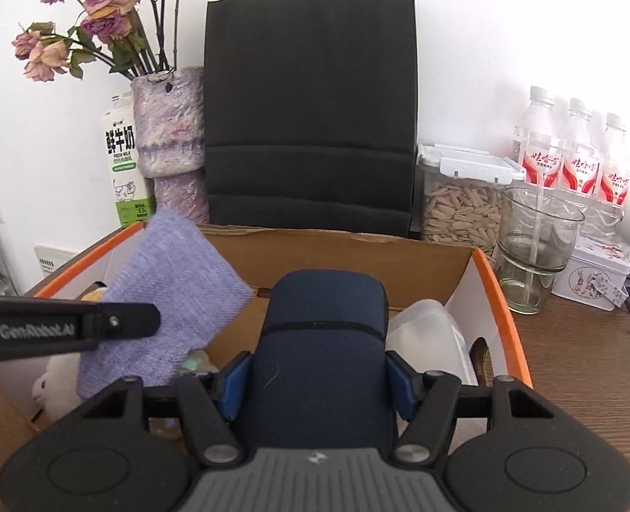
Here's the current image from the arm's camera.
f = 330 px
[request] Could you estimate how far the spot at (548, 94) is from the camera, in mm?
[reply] 279 mm
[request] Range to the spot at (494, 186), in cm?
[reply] 29.2 cm
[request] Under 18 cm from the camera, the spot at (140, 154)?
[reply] No
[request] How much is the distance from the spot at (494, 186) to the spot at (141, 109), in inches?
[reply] 17.4 in
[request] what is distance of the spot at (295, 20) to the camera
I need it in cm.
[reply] 28.4 cm
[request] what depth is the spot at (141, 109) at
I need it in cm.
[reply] 36.5 cm
